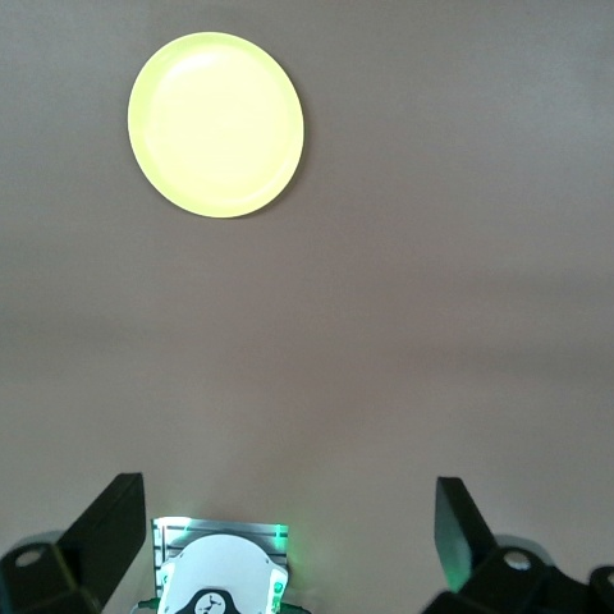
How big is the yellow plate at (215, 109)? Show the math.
Physical size ~ 18.5 cm
Edge pixels: (150, 59), (280, 189)
Size in pixels = sqrt((280 - 150)**2 + (189 - 59)**2) = 184 px
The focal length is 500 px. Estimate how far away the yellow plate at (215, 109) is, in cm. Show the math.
Distance = focal length * physical size / size in pixels = 500 * 18.5 / 184 = 50.3 cm
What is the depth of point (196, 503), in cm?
70.3
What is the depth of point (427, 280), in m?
0.597
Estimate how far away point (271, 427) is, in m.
0.662
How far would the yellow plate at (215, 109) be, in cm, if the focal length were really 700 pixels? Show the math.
Distance = focal length * physical size / size in pixels = 700 * 18.5 / 184 = 70.4 cm
